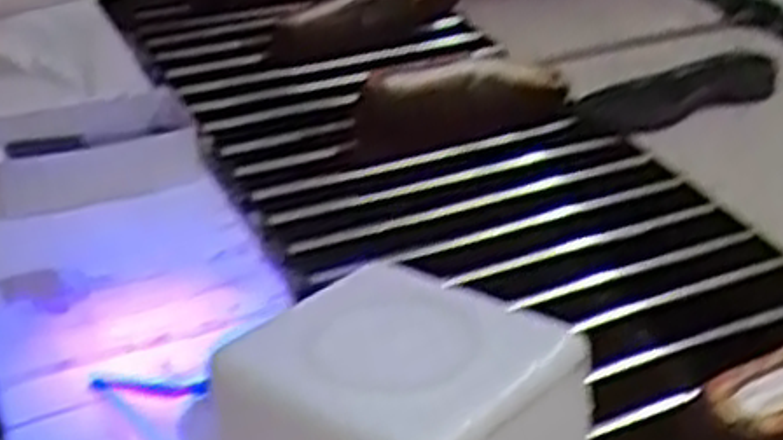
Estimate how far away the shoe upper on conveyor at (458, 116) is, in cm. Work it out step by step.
Opposite edges: (353, 121), (568, 87)
Physical size ≈ 25.5 cm
Size in pixels = √((568 − 353)² + (121 − 87)²) = 218 px
Focal length ≈ 1120 px
Distance from the camera = focal length × physical size ÷ size in pixels = 1120 × 25.5 ÷ 218 = 131.0 cm
